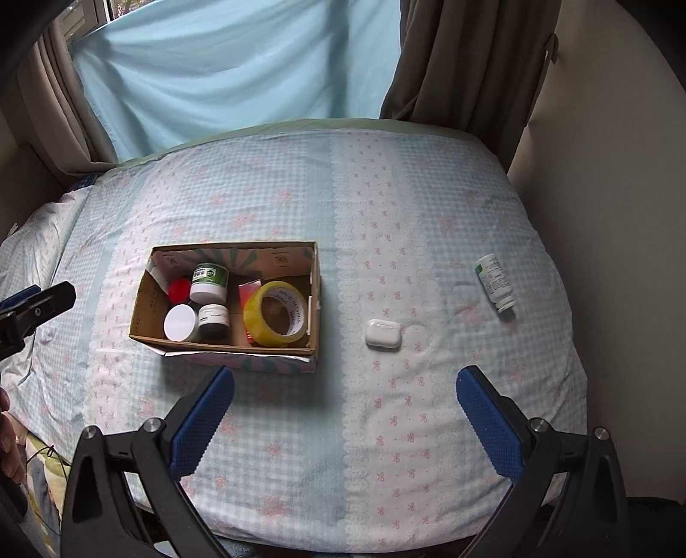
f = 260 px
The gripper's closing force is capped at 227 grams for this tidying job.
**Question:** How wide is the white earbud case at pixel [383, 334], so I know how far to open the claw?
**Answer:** It measures about 5.9 centimeters.

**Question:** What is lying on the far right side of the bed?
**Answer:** A white and green bottle

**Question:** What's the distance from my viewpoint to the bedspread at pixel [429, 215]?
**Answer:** Somewhere near 53.0 centimeters.

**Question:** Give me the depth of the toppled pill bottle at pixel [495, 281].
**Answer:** 42.1 centimeters.

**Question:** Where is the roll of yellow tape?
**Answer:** The roll of yellow tape is in the open cardboard box.

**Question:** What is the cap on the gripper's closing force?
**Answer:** 227 grams

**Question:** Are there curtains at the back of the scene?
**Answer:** Yes, there are.

